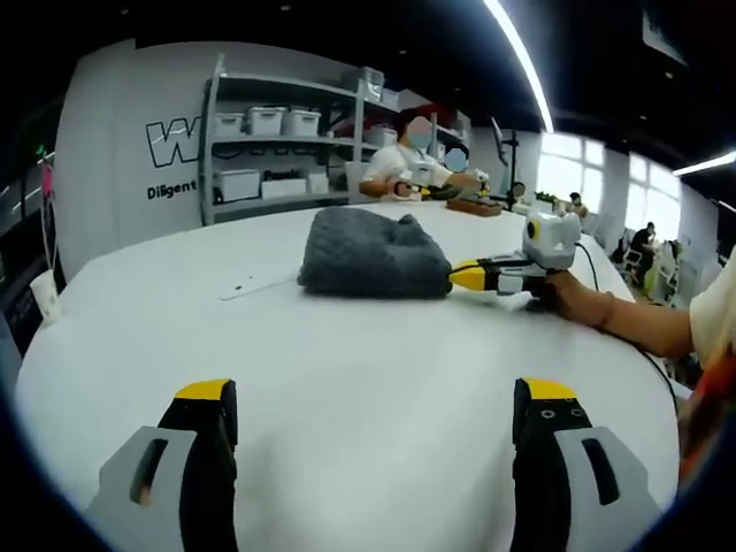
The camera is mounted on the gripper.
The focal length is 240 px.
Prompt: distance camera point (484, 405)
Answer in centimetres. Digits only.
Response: 15.4

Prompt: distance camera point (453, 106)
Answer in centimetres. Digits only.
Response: 400.5

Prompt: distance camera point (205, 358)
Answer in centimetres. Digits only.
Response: 17.9

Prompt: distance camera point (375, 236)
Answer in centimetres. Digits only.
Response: 32.0

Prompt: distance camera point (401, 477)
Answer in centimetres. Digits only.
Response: 10.5

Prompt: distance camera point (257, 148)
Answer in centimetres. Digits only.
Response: 213.1

